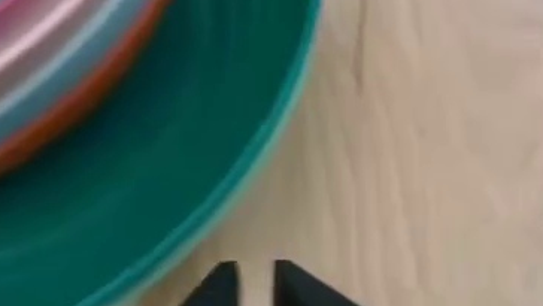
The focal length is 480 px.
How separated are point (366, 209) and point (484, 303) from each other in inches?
1.82

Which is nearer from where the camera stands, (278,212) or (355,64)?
(278,212)

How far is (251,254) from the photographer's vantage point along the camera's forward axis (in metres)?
0.166

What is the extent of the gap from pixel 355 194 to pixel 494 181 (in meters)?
0.046

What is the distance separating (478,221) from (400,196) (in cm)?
2.6

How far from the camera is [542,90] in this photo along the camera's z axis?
190mm

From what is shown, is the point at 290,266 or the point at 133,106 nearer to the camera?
the point at 290,266

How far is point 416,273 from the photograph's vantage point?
161 millimetres

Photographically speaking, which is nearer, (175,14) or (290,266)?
(290,266)

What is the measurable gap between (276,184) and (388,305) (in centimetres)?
5.5

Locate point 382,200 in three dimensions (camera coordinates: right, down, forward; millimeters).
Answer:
(38, 17, 173)

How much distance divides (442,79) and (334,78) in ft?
0.128

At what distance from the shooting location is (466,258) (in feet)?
0.535

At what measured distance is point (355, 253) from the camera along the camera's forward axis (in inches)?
6.50

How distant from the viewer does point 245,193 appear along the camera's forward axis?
0.577 ft

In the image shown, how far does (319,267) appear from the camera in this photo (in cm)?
16.3

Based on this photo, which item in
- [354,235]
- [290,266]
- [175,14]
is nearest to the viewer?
[290,266]

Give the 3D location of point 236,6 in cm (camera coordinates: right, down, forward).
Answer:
(-1.4, -5.4, 18.7)

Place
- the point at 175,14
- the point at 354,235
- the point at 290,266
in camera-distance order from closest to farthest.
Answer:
the point at 290,266 < the point at 354,235 < the point at 175,14

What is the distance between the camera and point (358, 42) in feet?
0.666

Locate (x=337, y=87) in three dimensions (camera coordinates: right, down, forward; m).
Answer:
(0.025, -0.025, 0.194)

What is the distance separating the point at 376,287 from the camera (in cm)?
16.0

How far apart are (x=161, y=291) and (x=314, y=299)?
0.094 m
